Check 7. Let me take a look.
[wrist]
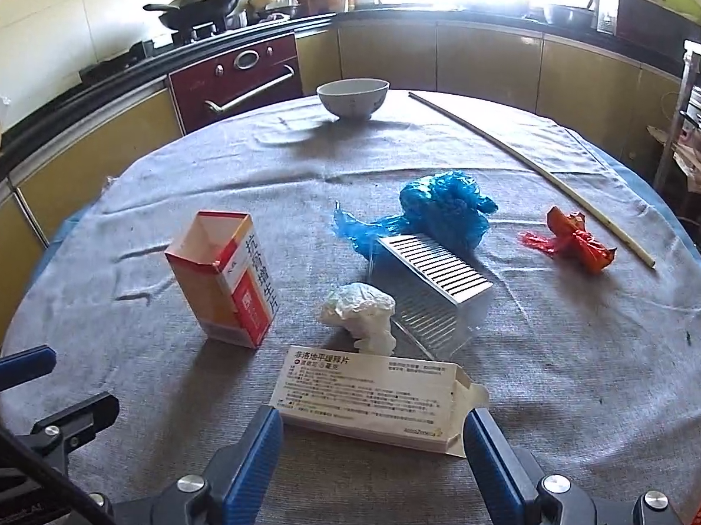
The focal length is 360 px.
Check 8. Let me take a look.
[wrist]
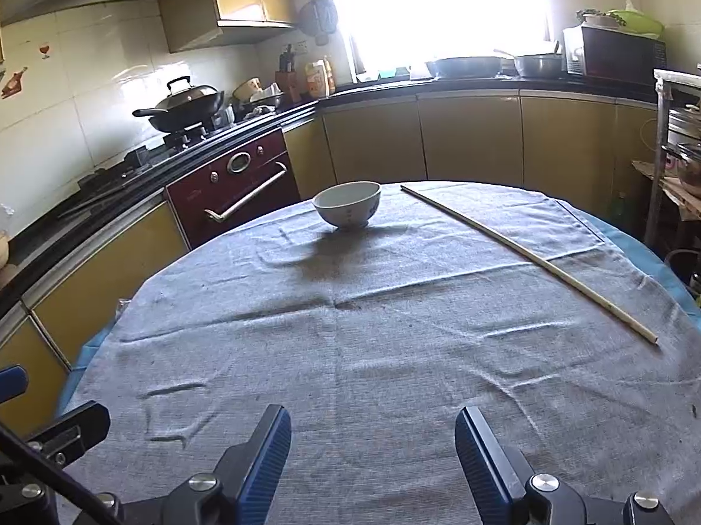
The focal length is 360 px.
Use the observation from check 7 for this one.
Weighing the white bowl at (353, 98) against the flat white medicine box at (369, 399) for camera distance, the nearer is the flat white medicine box.
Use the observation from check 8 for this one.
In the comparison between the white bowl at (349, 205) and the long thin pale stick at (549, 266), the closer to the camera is the long thin pale stick.
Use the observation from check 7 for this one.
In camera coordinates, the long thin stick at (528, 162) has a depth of 39.8 cm.
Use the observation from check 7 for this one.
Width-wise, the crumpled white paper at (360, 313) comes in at 4.3 cm.
